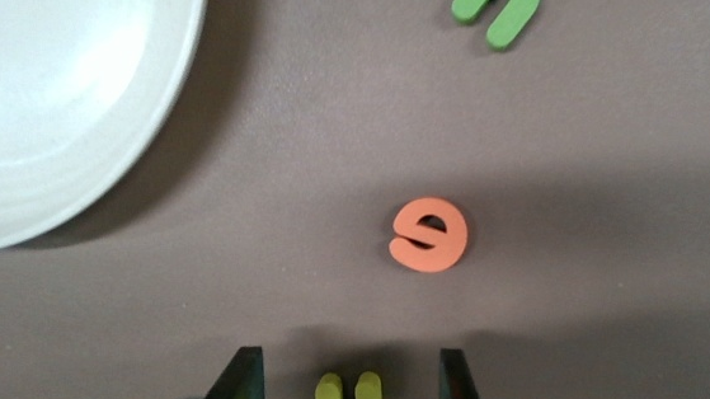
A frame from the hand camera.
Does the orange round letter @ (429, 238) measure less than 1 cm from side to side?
nope

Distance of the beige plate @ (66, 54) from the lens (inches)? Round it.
The distance from the camera to the beige plate @ (66, 54) is 7 in.

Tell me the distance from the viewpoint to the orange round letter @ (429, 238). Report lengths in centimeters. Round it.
The orange round letter @ (429, 238) is at a depth of 17 cm.

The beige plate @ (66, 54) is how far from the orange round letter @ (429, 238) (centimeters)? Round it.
In the real scene, the orange round letter @ (429, 238) and the beige plate @ (66, 54) are separated by 15 cm, point to point.

